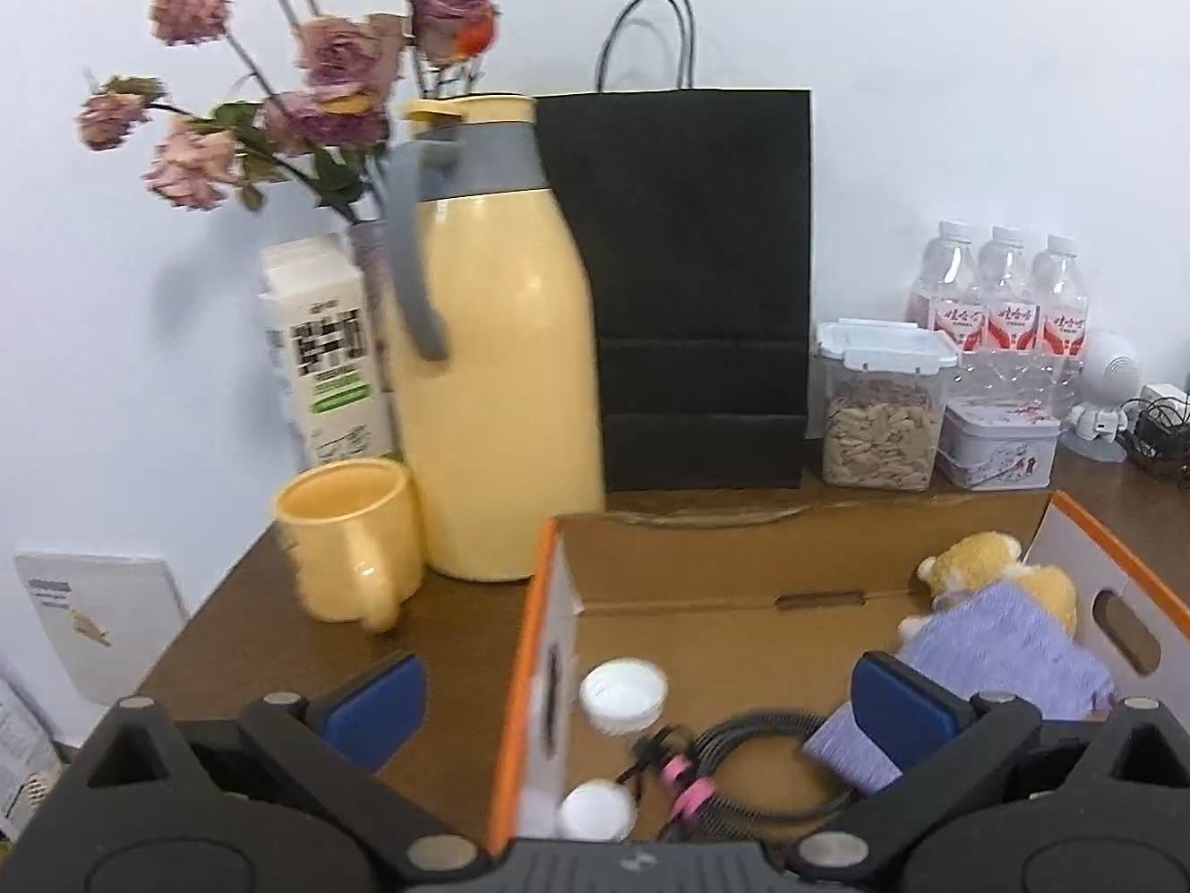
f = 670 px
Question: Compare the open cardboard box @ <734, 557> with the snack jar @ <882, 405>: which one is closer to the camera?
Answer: The open cardboard box.

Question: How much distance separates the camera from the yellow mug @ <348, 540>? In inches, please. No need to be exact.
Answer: ~14 in.

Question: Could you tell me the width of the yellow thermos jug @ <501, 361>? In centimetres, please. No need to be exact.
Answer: ~13 cm.

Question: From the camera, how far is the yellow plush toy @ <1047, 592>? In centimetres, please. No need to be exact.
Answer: ~31 cm.

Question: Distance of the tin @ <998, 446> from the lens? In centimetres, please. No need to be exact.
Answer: ~53 cm.

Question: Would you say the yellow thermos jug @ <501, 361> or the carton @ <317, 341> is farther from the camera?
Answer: The carton.

